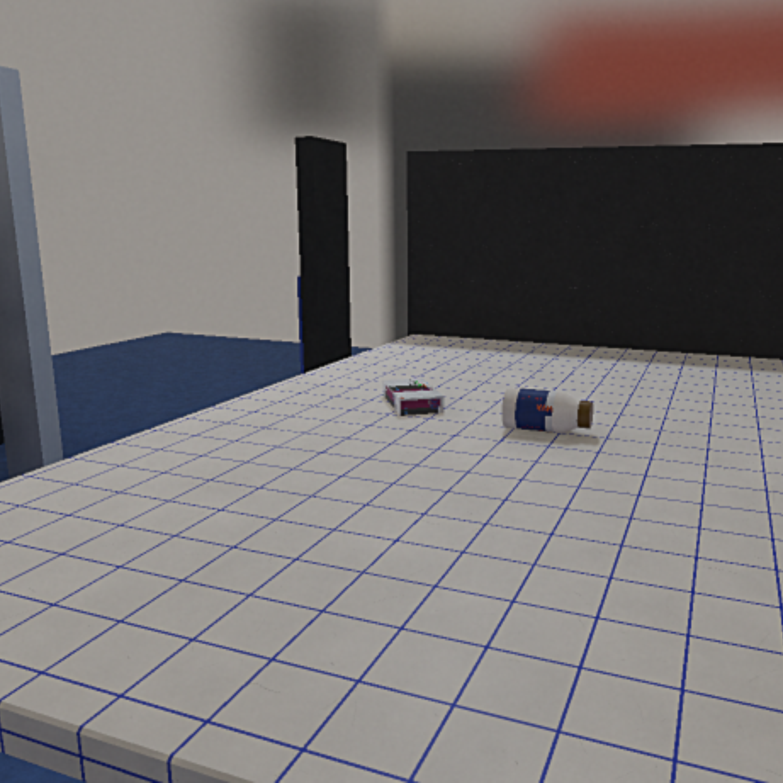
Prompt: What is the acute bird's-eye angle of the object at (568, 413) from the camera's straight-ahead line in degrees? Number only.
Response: 66

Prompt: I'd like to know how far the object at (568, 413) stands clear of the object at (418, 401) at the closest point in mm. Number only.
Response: 88

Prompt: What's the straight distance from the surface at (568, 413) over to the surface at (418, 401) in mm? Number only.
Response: 189

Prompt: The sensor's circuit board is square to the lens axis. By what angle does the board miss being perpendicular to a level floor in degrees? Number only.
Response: 14

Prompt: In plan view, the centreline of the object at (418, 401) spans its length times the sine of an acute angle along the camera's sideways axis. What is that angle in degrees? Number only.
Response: 12

